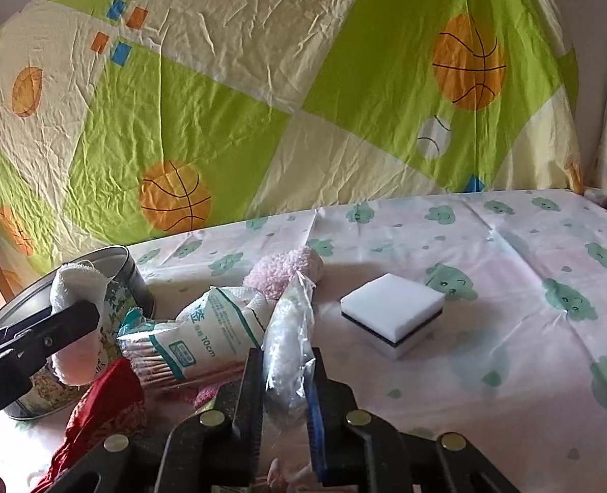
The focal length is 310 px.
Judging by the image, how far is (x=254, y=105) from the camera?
0.446 m

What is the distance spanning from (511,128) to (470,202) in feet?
0.524

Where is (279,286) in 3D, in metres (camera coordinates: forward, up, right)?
(0.265, -0.034, -0.020)

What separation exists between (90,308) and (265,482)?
134 mm

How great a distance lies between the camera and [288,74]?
0.420m

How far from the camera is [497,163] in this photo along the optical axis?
1.444 ft

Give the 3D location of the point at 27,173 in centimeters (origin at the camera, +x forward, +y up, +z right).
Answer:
(51.6, 19.8, -64.8)

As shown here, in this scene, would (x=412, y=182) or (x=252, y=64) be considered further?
(x=412, y=182)

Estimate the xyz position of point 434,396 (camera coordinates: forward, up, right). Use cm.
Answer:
(15.8, -8.6, 7.9)

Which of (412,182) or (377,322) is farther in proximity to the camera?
(412,182)

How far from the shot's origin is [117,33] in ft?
1.270

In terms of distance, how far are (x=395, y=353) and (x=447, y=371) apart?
3.7cm

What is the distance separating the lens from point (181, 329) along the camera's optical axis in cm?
17.1

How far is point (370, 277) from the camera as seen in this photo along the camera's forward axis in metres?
0.298

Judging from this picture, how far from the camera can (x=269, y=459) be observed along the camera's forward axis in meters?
0.116

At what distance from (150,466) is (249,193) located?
1.649 feet

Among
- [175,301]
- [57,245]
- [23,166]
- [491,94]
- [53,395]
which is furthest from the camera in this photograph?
[57,245]

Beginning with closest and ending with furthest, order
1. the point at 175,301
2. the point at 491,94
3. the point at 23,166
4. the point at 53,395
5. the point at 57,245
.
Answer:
the point at 53,395 → the point at 175,301 → the point at 491,94 → the point at 23,166 → the point at 57,245

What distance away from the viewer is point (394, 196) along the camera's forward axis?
50.4 cm

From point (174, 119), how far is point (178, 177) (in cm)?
10.4

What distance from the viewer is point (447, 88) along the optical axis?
0.408 m
